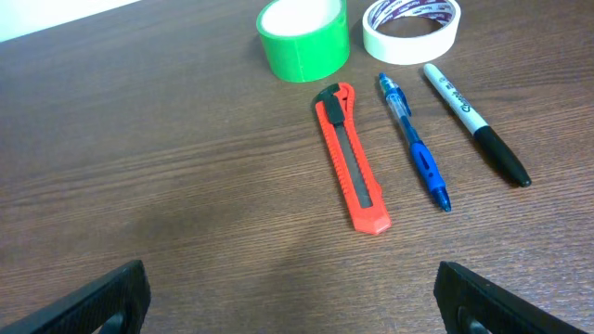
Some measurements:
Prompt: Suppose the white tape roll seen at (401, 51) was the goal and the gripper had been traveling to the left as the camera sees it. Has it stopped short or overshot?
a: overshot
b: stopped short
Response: a: overshot

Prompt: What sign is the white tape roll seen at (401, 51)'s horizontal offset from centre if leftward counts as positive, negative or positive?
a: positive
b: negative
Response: b: negative

